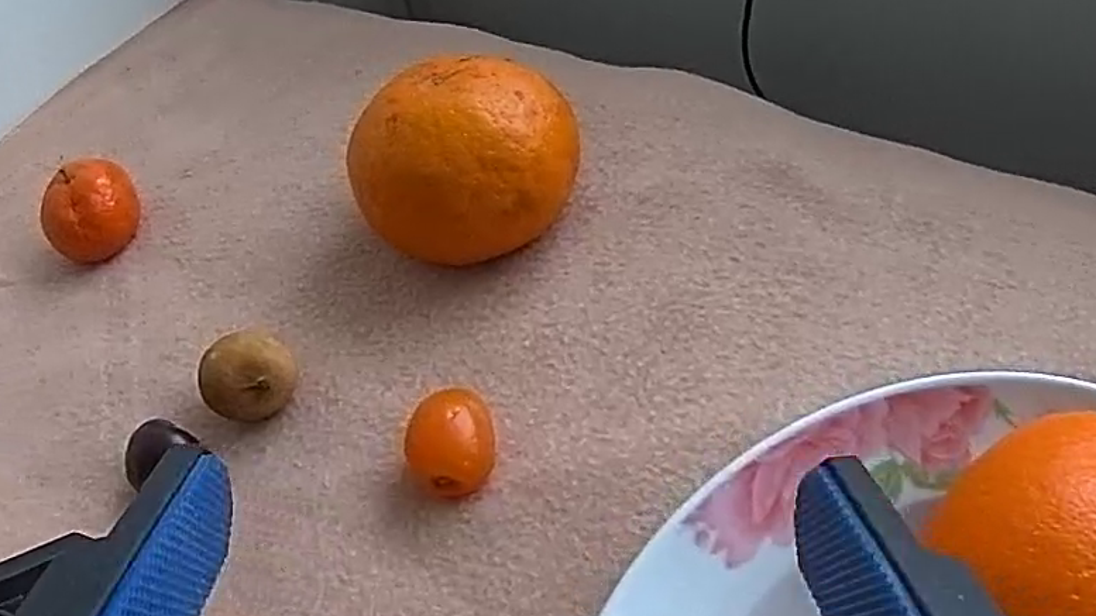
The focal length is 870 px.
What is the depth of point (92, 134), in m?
0.374
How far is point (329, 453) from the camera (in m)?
0.234
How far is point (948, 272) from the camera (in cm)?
23.5
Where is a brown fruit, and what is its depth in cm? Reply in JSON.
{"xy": [246, 377], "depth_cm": 23.5}
